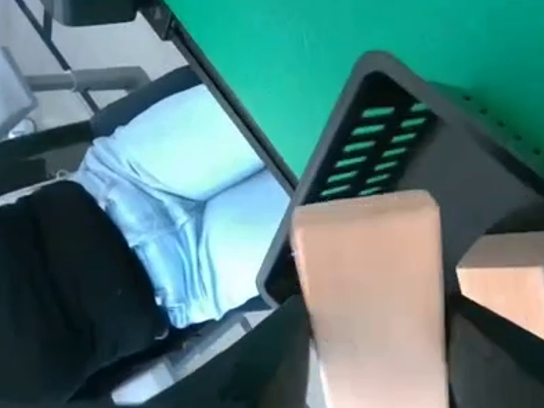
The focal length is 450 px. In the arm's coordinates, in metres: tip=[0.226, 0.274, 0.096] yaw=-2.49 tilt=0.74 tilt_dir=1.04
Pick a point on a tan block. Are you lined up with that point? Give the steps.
Tan block: at (373, 310)
Going straight down, the gripper lands at: (372, 310)
Gap right in the image ≈ 0.006 m
Gap up in the image ≈ 0.011 m
Image right, in the arm's axes = (cos(yaw), sin(yaw)) = (cos(-2.49), sin(-2.49)) = (-0.795, -0.606)
Image up, in the arm's axes = (-sin(yaw), cos(yaw)) = (0.606, -0.795)
Move = gap right * image right + gap up * image up = 0.006 * (-0.795, -0.606) + 0.011 * (0.606, -0.795) = (0.002, -0.012) m
Goal = tip + move = (0.226, 0.274) + (0.002, -0.012) = (0.228, 0.262) m
Distance to move = sqrt(0.002^2 + (-0.012)^2) = 0.012 m
Lined up (within 0.02 m)? 0.012 < 0.02, so yes
